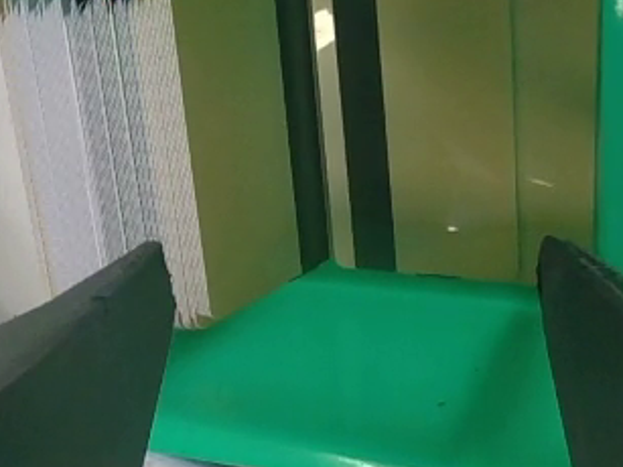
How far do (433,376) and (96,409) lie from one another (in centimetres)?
10.0

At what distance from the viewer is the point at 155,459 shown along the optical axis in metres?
0.30

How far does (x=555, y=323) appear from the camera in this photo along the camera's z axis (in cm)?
13.8

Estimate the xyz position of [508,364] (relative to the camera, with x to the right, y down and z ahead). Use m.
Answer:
(0.048, 0.031, 0.191)

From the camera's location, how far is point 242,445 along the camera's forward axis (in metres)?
0.18

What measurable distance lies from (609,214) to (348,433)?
0.07 m

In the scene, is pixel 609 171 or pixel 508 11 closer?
pixel 609 171

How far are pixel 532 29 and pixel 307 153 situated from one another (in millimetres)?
73

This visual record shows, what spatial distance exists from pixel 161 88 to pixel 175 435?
81 mm

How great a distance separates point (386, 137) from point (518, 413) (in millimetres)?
81

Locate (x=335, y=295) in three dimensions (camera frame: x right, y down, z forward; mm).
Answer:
(7, 17, 228)

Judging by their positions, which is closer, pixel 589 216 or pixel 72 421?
pixel 72 421

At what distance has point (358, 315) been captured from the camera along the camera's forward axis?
0.22 meters

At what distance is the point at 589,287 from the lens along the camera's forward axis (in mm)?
117

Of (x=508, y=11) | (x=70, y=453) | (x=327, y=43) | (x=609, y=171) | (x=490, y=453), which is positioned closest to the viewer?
(x=70, y=453)

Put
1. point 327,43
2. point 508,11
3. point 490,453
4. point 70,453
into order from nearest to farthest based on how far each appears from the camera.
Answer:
point 70,453 < point 490,453 < point 508,11 < point 327,43

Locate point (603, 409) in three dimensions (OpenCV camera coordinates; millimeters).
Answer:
(41, 25, 111)

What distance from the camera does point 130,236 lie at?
0.670ft

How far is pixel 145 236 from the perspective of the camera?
0.20m

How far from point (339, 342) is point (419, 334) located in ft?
0.07

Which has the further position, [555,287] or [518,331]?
[518,331]

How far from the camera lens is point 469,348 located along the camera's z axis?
199 millimetres

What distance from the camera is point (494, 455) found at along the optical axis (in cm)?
16.4
